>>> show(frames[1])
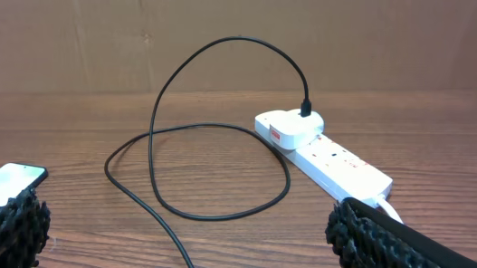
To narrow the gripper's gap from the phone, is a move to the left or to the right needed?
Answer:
Left
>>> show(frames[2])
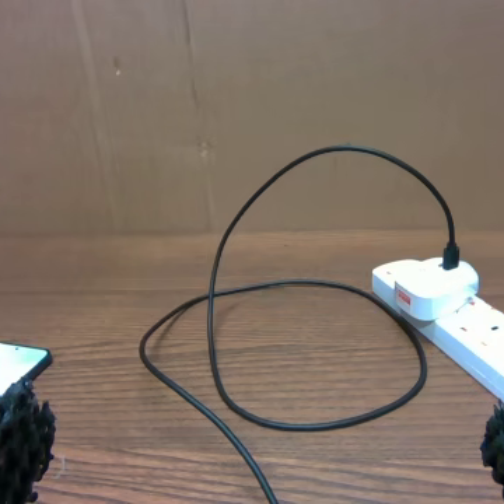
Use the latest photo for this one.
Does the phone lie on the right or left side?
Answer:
Left
